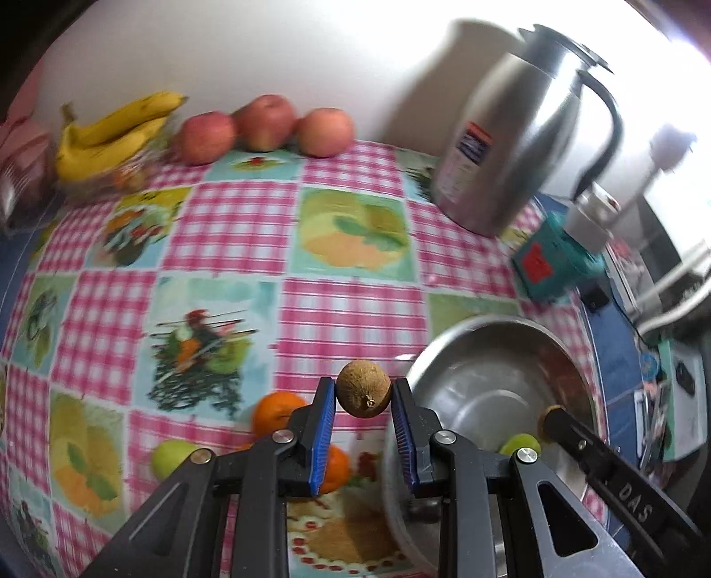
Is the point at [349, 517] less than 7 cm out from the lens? No.
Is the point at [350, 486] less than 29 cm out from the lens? Yes.
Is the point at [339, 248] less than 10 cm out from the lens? No.
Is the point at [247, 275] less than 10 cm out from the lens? No.
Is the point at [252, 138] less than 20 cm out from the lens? No.
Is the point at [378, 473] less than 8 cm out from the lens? No.
